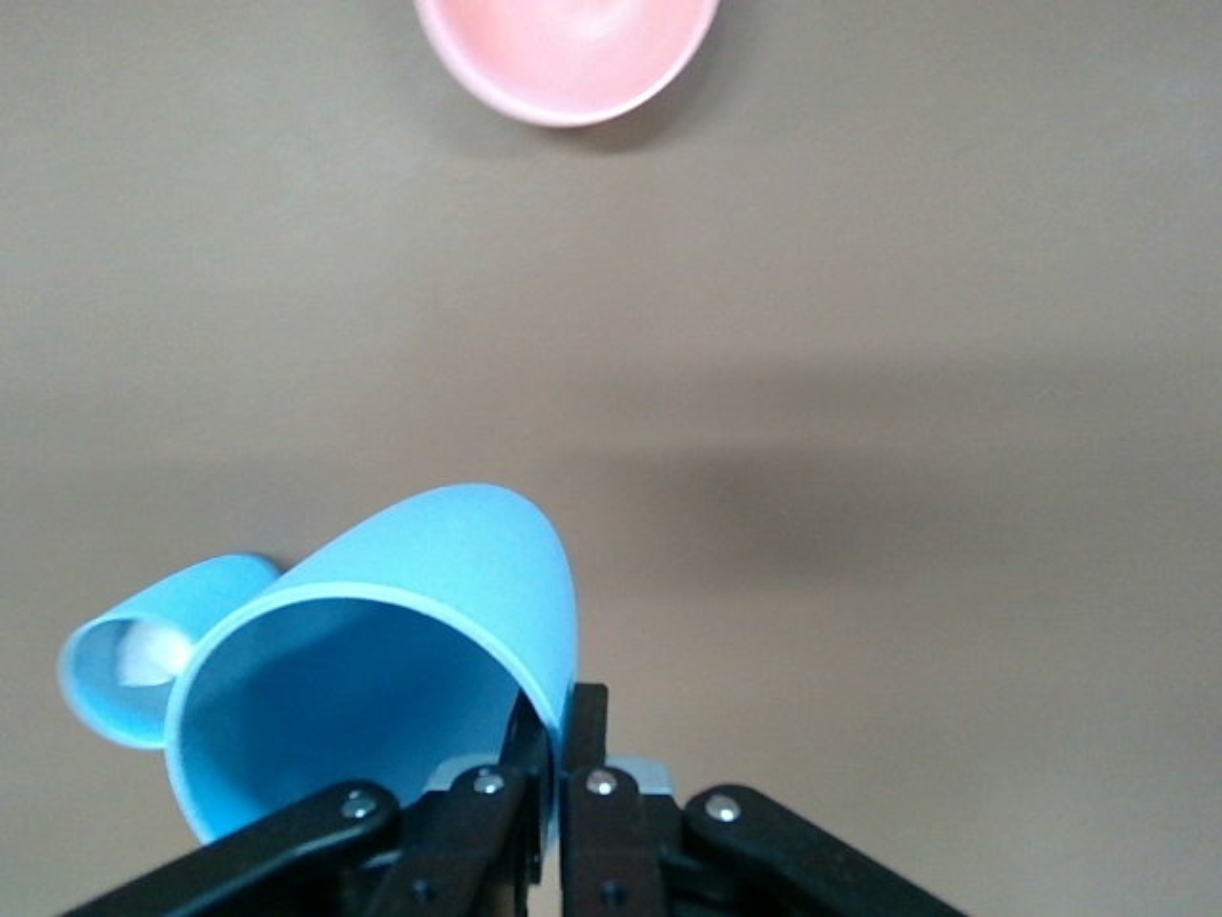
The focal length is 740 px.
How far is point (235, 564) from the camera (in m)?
0.45
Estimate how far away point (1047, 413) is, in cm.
42.2
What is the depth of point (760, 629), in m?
0.47
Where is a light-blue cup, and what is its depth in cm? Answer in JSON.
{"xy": [384, 640], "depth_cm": 20.3}
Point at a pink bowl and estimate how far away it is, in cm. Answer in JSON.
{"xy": [568, 50], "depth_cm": 36.0}
